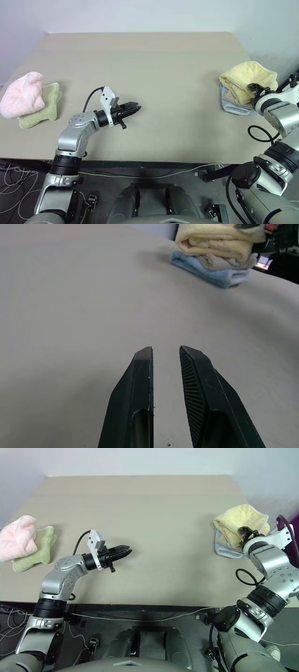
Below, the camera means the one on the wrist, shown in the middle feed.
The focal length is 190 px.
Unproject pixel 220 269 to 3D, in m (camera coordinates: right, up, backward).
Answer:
(0.148, 0.142, -0.383)

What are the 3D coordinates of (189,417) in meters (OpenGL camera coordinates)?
(0.017, -0.034, -0.078)

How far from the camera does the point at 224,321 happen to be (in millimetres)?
274

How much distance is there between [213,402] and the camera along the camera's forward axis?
60mm

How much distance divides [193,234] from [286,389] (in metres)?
0.319

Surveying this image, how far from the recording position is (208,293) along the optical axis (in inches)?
13.68

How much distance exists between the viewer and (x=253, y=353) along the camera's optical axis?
23.2 centimetres

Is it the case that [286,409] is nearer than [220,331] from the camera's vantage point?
Yes

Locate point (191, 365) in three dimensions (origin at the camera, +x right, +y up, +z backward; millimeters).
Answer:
(17, -11, -75)

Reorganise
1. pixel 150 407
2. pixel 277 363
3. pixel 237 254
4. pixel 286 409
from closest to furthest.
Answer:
pixel 150 407
pixel 286 409
pixel 277 363
pixel 237 254

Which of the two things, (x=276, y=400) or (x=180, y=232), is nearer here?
(x=276, y=400)

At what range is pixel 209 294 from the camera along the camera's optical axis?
344mm

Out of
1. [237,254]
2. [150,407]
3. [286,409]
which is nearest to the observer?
[150,407]

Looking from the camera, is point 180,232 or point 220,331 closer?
point 220,331

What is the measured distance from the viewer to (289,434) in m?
0.156

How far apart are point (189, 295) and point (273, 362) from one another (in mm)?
166

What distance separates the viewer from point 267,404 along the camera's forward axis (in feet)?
0.574

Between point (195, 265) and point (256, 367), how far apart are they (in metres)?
0.268

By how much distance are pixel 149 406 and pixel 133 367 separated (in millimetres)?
19

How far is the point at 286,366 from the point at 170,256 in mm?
336

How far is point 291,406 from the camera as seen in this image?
7.04 inches

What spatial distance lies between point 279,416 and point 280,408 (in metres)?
0.010

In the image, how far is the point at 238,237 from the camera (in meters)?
0.350
